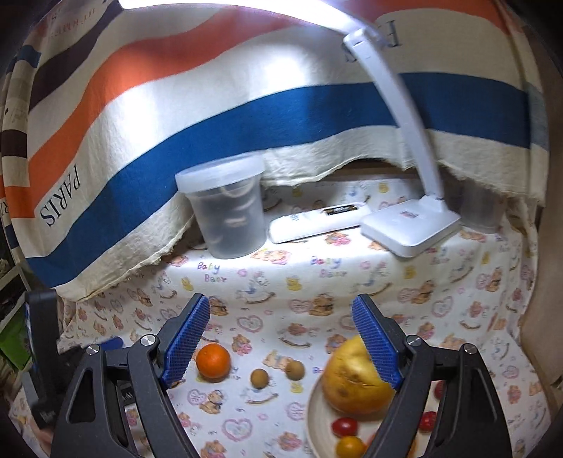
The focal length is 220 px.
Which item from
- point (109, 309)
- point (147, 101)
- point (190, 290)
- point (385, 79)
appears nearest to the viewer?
point (385, 79)

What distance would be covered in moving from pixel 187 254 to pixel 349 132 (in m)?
0.27

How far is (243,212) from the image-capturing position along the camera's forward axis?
0.748 feet

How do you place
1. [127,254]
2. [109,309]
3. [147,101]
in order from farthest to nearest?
1. [109,309]
2. [127,254]
3. [147,101]

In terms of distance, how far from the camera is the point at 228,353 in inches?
9.89

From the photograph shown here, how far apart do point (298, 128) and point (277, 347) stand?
0.905 feet

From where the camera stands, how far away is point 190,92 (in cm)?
21.4

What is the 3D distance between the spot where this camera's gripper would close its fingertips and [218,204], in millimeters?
129

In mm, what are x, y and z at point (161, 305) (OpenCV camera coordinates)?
(-181, 103, 278)

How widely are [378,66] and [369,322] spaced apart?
19.9 cm

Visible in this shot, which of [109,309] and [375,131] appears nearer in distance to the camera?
[375,131]

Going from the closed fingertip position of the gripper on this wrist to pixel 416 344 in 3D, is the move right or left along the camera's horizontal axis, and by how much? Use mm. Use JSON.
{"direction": "right", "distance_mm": 51}

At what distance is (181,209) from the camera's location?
0.24m

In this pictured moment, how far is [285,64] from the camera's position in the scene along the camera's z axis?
176 mm

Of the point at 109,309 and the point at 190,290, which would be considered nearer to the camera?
the point at 190,290

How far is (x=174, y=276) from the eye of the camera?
0.813 feet

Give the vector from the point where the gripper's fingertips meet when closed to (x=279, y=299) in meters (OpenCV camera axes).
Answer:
(-0.004, 0.035, 0.112)

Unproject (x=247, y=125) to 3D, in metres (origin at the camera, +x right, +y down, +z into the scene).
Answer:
(-0.042, -0.136, 0.236)

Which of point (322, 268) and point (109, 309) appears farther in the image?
point (109, 309)

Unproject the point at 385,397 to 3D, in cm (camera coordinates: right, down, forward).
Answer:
(9.5, 14.6, 14.0)

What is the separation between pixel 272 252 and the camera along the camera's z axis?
241mm

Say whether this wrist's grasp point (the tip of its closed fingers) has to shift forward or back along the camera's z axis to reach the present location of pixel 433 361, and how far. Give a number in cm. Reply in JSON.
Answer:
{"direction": "back", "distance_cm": 7.5}

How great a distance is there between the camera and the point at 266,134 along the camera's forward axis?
228mm

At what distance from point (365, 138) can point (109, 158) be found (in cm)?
32.2

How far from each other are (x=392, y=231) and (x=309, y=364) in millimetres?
195

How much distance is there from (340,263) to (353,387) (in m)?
0.12

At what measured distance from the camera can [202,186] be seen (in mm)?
193
